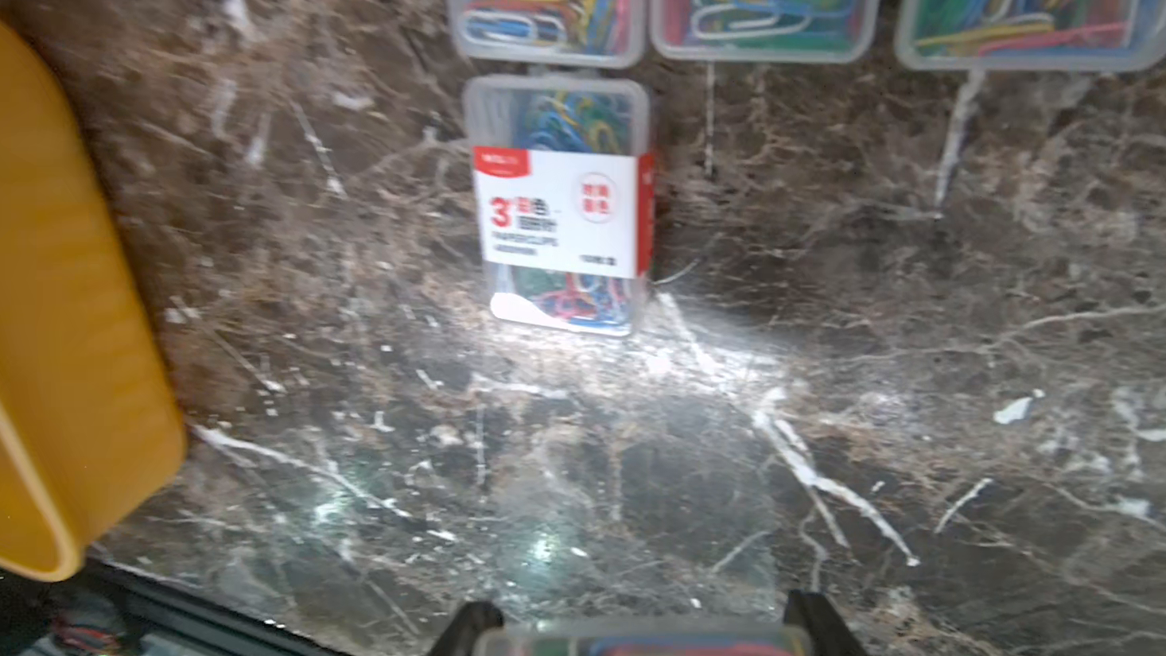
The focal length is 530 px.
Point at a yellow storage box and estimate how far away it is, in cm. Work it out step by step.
Position in the image: (35, 432)
Edges: (34, 53), (34, 577)
Size in pixels = 577 - 53 = 524 px
Real size ≈ 22.6 cm
Distance = focal length × real size / size in pixels = 530 × 22.6 / 524 = 22.9 cm
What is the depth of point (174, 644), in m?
0.408
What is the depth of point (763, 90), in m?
0.147
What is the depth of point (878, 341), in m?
0.167
